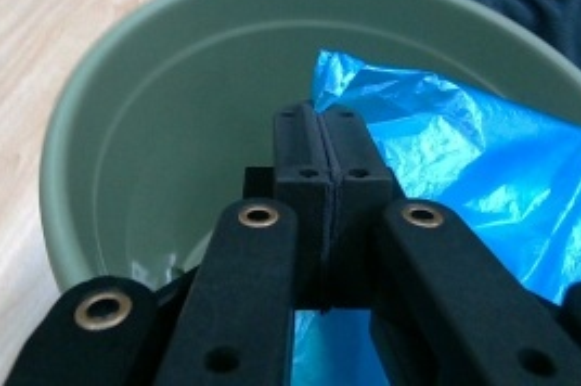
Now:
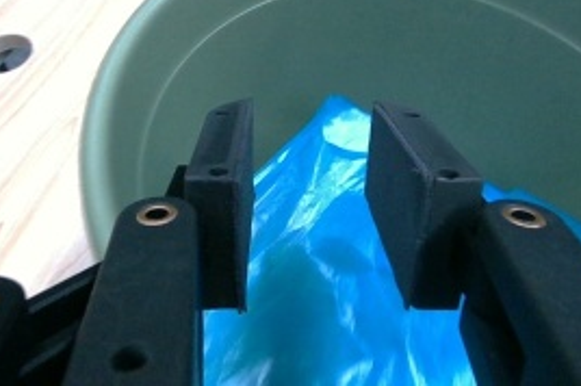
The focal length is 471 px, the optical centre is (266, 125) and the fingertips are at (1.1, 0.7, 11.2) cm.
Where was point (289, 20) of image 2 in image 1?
[231, 61]
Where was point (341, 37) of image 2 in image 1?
[279, 77]
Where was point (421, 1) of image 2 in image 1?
[350, 40]
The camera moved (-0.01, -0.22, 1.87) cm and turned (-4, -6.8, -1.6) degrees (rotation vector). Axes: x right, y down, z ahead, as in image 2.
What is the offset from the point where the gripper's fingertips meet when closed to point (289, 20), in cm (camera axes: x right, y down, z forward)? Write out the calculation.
Same point in image 1: (231, 61)
Lens distortion: small
Without the rotation = (231, 61) rotated by (4, 6.8, 1.6) degrees = (289, 27)
Parallax in y = 27 - 20 = 7 px, too small to triangulate
Estimated depth: about 22.2 cm
Right of the camera = (x - centre x) * depth / focal length = (289 - 266) * 22.2 / 471 = 1.1 cm
Down from the camera = (y - centre y) * depth / focal length = (20 - 125) * 22.2 / 471 = -4.9 cm
Offset = (right, down, depth) - fingertips = (1.1, -4.9, 22.2) - (1.1, 0.7, 11.2) = (0.0, -5.6, 11.0) cm
If I closed now, would that point be between the fingertips? no
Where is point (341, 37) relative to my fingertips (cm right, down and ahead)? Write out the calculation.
Same point in image 1: (279, 77)
Lens distortion: small
Without the rotation = (279, 77) rotated by (4, 6.8, 1.6) degrees = (338, 44)
Parallax in y = 44 - 37 = 7 px, too small to triangulate
Estimated depth: about 23.1 cm
Right of the camera = (x - centre x) * depth / focal length = (341 - 266) * 23.1 / 471 = 3.7 cm
Down from the camera = (y - centre y) * depth / focal length = (37 - 125) * 23.1 / 471 = -4.3 cm
Offset = (right, down, depth) - fingertips = (3.7, -4.3, 23.1) - (1.1, 0.7, 11.2) = (2.6, -5.0, 11.9) cm
If I closed now, would that point be between the fingertips? no
